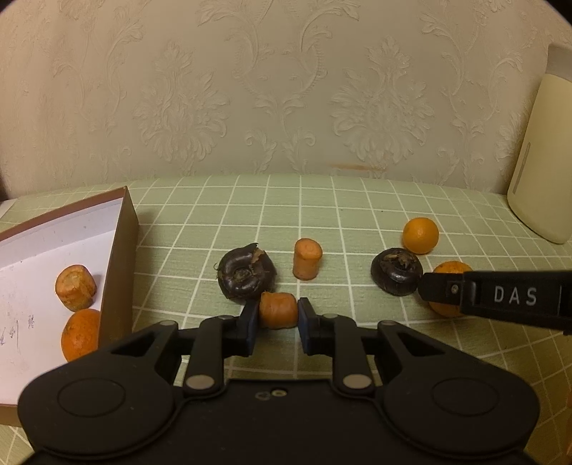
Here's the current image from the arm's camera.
How far is the point at (152, 160) from the mandarin at (80, 333)? A rough figure will do.

That's roughly 29 cm.

Along the viewing direction, how far away is the mandarin at (80, 333)? A rough figure will do.

Maybe 11 cm.

Taking depth into account, what's the distance between the point at (453, 90) and the point at (359, 263)? A rough figure will do.

Looks like 27 cm.

Estimate how far the point at (474, 263) lies from the point at (214, 162) in the physical scene. A rough figure will do.

Close to 33 cm.

How far away does the point at (474, 263) sit from the point where this was shot? A rough figure will do.

About 20 cm.

Quick one: the point at (152, 160) or the point at (359, 263), which is farther out from the camera?

The point at (152, 160) is further away.

Is the point at (453, 90) more than 16 cm from where the picture was taken? (yes/no)

Yes.

